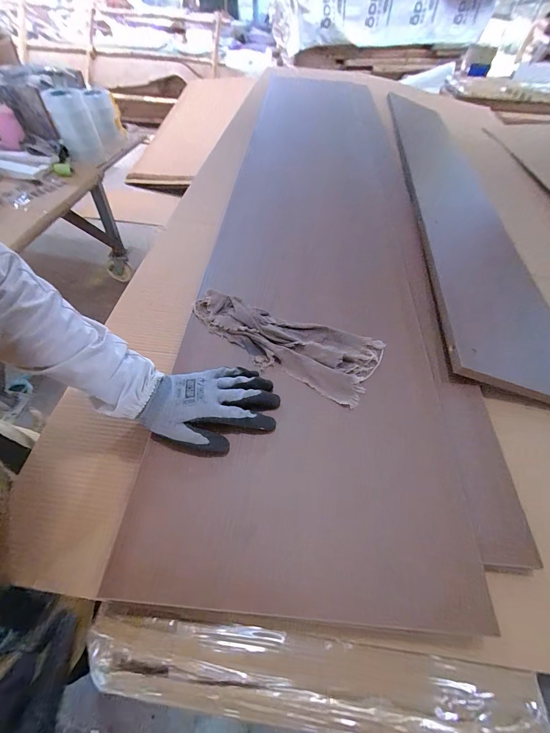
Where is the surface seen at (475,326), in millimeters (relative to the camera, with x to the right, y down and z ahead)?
(605, -121, 926)

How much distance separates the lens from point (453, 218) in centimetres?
81.7

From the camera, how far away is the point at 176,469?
37.1cm

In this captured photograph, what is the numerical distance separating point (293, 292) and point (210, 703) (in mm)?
2250

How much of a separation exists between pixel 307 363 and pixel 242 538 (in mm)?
234

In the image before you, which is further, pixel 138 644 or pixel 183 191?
pixel 183 191

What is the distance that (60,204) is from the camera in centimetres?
112.2

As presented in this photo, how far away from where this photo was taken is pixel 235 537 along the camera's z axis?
336 mm

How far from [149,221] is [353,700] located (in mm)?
2549

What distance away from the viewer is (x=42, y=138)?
1259 mm

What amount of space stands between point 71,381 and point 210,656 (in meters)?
0.31

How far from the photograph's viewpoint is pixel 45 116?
49.85 inches

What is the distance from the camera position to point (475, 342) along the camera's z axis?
37.19 inches

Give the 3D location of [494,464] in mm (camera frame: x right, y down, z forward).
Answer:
(293, 131, 410)

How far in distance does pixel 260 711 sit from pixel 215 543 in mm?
149

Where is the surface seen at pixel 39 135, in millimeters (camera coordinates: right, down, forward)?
(-972, -952, 1267)

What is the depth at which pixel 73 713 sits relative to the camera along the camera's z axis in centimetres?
79.6

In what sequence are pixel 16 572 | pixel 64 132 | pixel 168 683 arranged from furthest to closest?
pixel 64 132, pixel 16 572, pixel 168 683

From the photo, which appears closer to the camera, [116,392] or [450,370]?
[116,392]

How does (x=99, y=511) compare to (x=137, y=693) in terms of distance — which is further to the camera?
(x=99, y=511)

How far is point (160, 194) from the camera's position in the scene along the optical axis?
7.242 feet

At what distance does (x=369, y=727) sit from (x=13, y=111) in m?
2.04

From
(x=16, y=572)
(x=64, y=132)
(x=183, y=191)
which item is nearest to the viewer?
(x=16, y=572)
